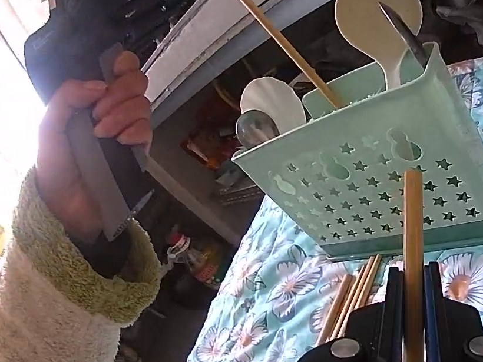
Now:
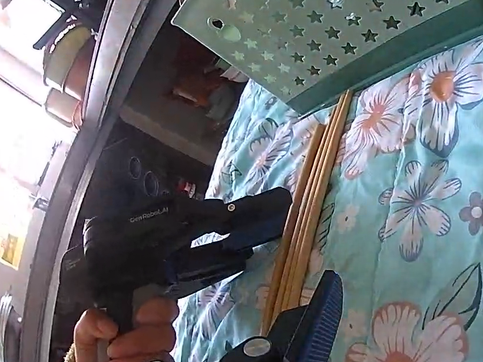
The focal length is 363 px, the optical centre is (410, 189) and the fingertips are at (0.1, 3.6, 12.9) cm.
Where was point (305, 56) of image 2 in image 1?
[347, 222]
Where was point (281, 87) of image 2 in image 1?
[318, 234]
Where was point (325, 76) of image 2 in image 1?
[360, 239]
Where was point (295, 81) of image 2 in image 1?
[333, 234]
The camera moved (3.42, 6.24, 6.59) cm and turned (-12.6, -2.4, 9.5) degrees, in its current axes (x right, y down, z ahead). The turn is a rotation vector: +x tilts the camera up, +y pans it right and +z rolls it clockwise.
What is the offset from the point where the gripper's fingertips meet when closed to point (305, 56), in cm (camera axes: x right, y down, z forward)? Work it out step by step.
In image 1: (347, 222)
Lens distortion: too large to triangulate
Depth by eye: about 23.7 cm
Right of the camera: about -7.4 cm
Down from the camera: about -9.4 cm
From the fingertips = (right, down, depth) - fingertips = (-7.4, -9.4, 23.7) - (0.1, 3.6, 12.9) = (-7.5, -13.0, 10.8) cm
Between the fingers? no
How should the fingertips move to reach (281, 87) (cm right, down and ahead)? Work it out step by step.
In image 1: (318, 234)
Lens distortion: too large to triangulate
Depth by eye: about 26.8 cm
Right of the camera: about -10.3 cm
Down from the camera: about -8.1 cm
From the fingertips = (right, down, depth) - fingertips = (-10.3, -8.1, 26.8) - (0.1, 3.6, 12.9) = (-10.4, -11.7, 13.9) cm
Between the fingers? no
